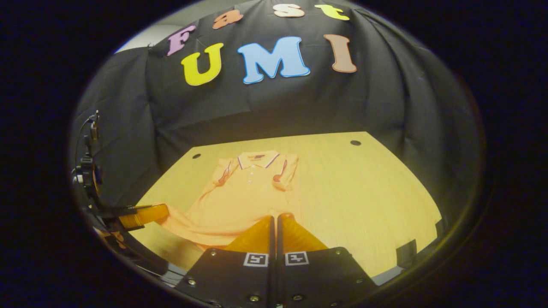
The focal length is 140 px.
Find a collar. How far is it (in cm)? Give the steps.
Location: (259, 158)
Edges: (238, 161), (275, 158)
Size in pixels = √((275 − 238)² + (161 − 158)²) = 37 px
Actual size ≈ 15.3 cm
Depth = focal length × actual size / size in pixels = 140 × 15.3 / 37 = 57.9 cm
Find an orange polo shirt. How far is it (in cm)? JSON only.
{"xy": [248, 193], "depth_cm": 38.4}
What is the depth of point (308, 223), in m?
0.27
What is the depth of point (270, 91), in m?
0.63
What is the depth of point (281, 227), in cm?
11.5
